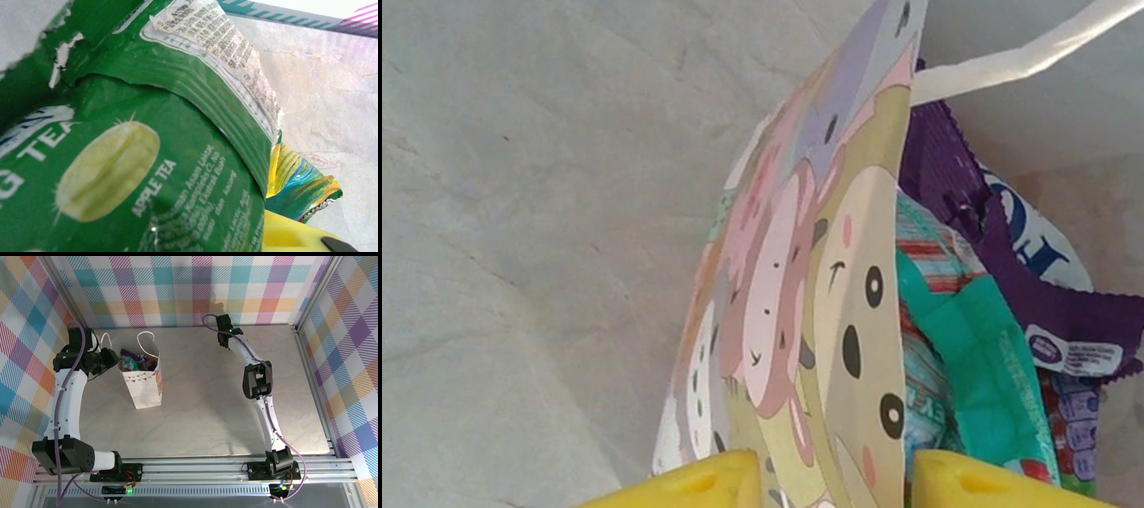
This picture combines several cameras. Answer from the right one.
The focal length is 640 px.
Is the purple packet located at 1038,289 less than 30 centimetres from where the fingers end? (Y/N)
Y
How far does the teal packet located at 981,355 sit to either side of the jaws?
Right 3.6 centimetres
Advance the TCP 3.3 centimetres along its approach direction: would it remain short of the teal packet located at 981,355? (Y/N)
Y
